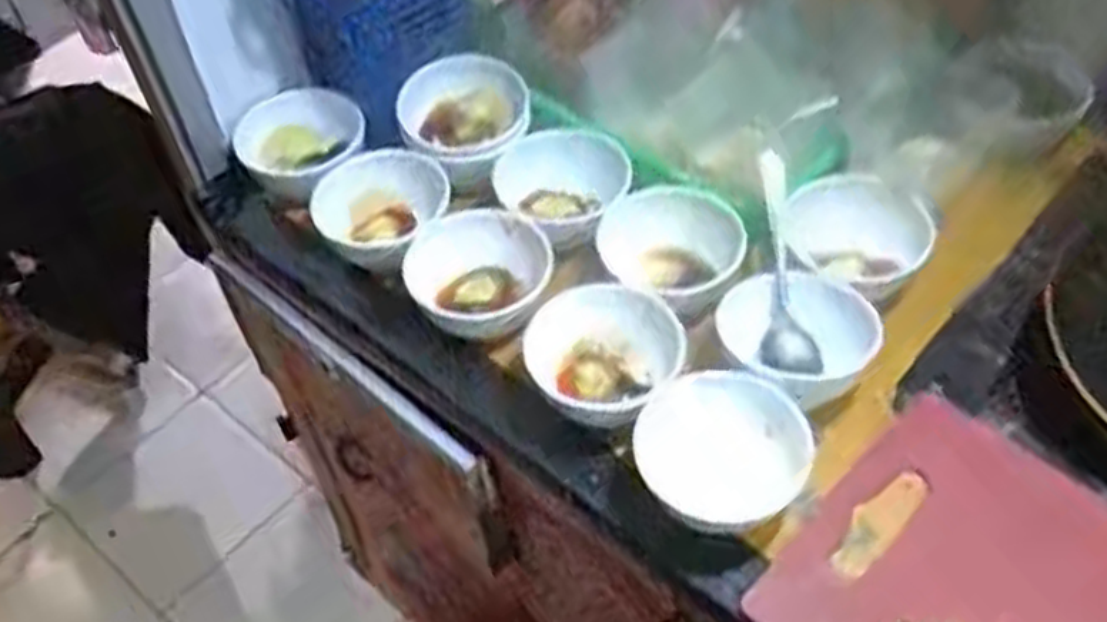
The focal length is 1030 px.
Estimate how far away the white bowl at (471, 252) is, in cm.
68.2
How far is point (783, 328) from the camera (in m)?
0.623
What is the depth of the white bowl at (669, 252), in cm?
68.0
